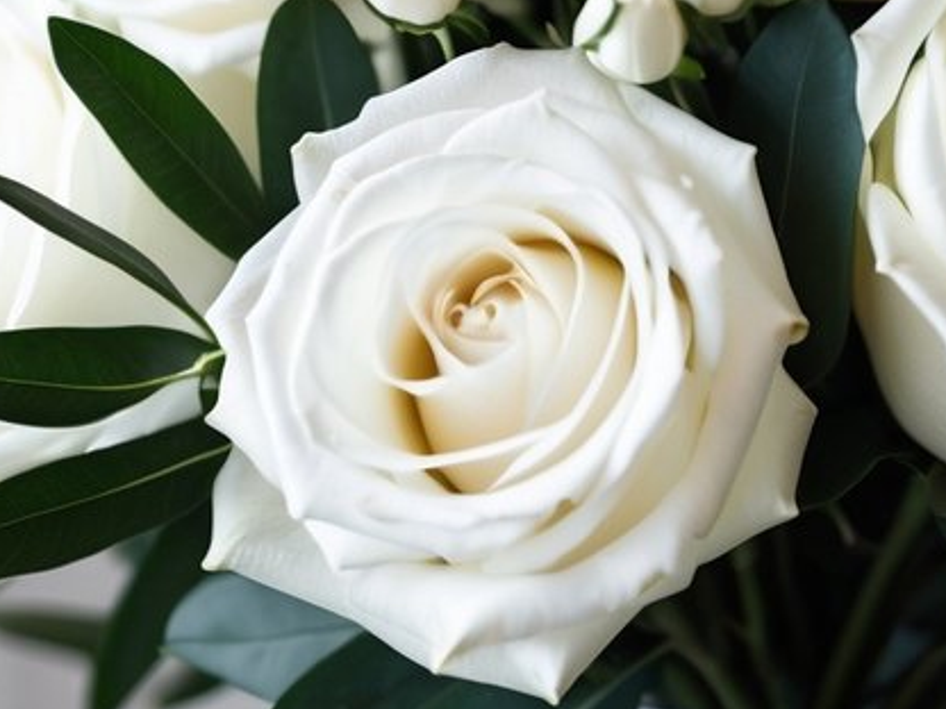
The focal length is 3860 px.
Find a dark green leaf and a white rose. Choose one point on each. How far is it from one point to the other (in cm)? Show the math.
Dark green leaf: at (806, 162), depth: about 55.8 cm
White rose: at (505, 371), depth: about 53.3 cm
Offset in the image plane: about 5.1 cm
Depth offset = 55.8 - 53.3 = 2.5 cm
Straight-line distance = sqrt(offset in the image plane^2 + depth offset^2) = sqrt(5.1^2 + 2.5^2) = 5.7 cm
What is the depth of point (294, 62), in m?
0.58
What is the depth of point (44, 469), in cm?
57.6
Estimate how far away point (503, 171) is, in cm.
53.6
